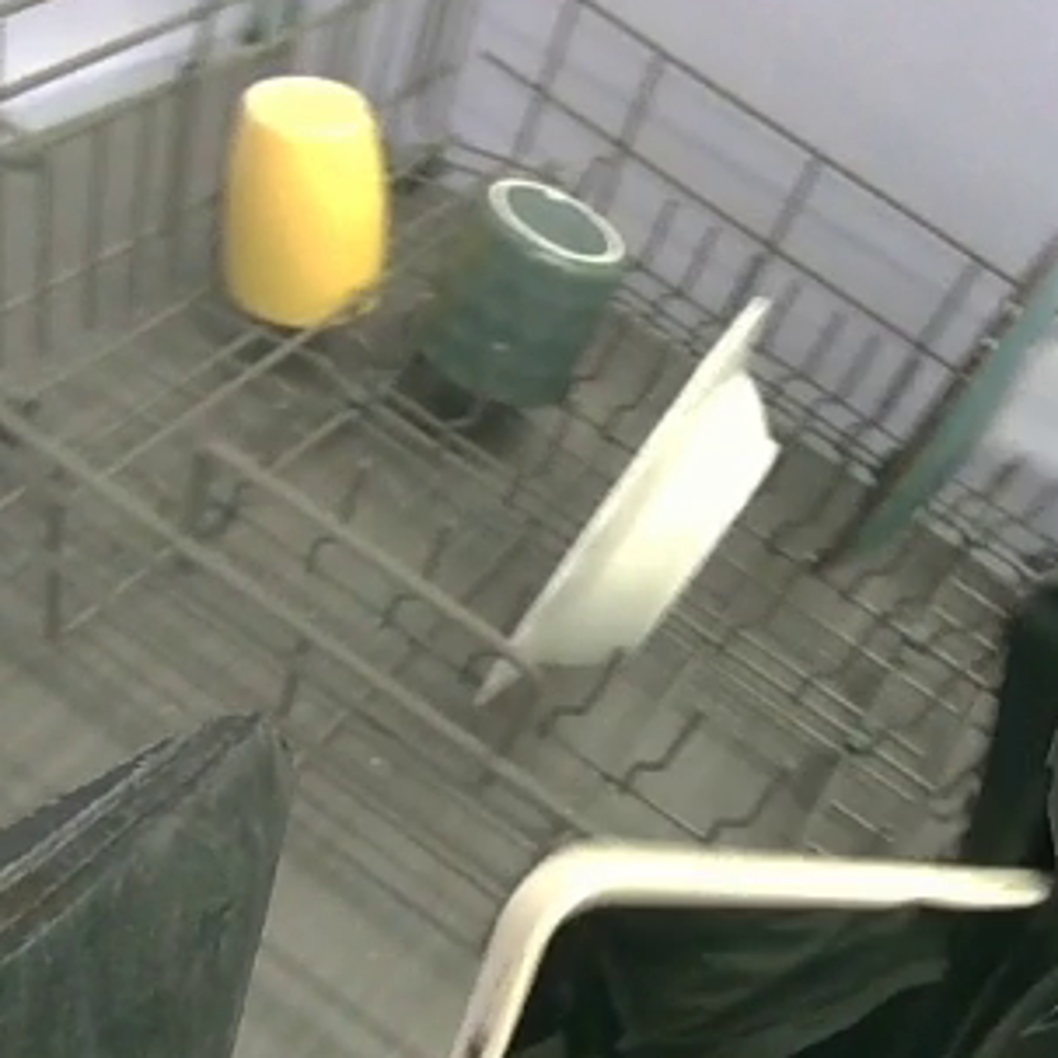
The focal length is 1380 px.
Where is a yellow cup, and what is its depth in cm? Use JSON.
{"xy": [309, 169], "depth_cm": 64.1}
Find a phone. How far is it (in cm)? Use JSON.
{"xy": [703, 1035], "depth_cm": 25.4}
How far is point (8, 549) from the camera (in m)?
0.61
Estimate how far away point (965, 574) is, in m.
0.81
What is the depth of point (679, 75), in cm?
82.9
